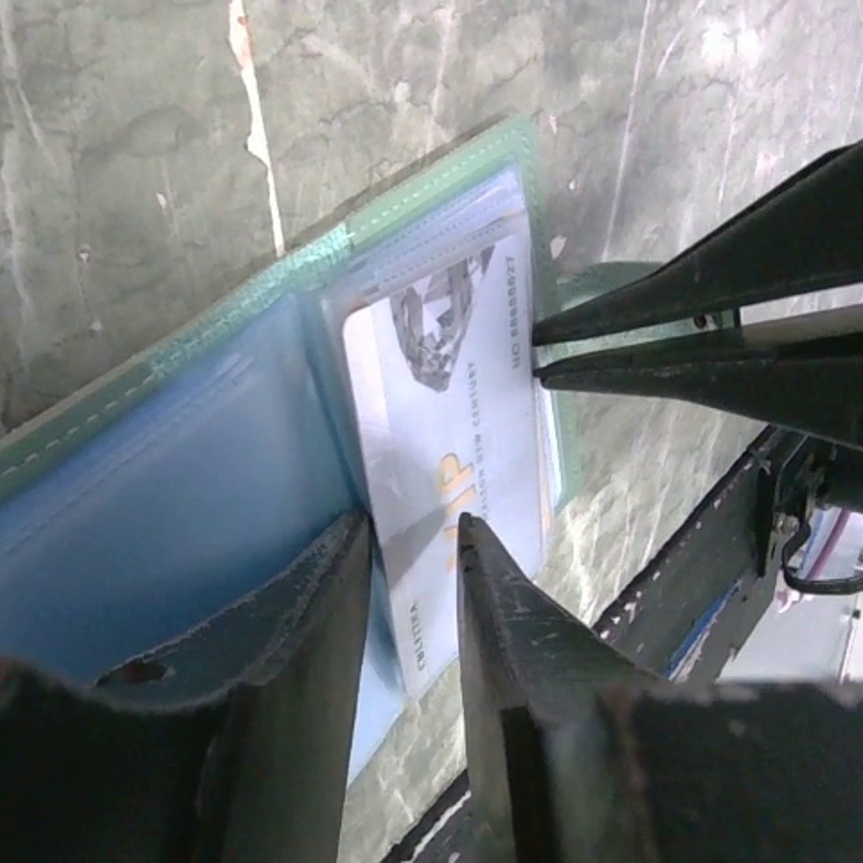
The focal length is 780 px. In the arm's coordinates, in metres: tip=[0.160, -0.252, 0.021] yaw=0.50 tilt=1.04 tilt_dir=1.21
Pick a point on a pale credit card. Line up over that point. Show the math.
Pale credit card: at (435, 342)
Spot straight below the gripper: (389, 520)
Gap right in the image ~ 0.011 m
Gap up in the image ~ 0.034 m
Image right, in the arm's axes = (cos(yaw), sin(yaw)) = (cos(0.50), sin(0.50)) = (0.878, 0.479)
Image up, in the arm's axes = (-sin(yaw), cos(yaw)) = (-0.479, 0.878)
Move = gap right * image right + gap up * image up = 0.011 * (0.878, 0.479) + 0.034 * (-0.479, 0.878) = (-0.007, 0.035) m
New position = tip + move = (0.160, -0.252) + (-0.007, 0.035) = (0.153, -0.217) m
Distance to move = sqrt((-0.007)**2 + 0.035**2) = 0.036 m
Lined up to begin with (within 0.02 m)? 0.036 >= 0.02, so no
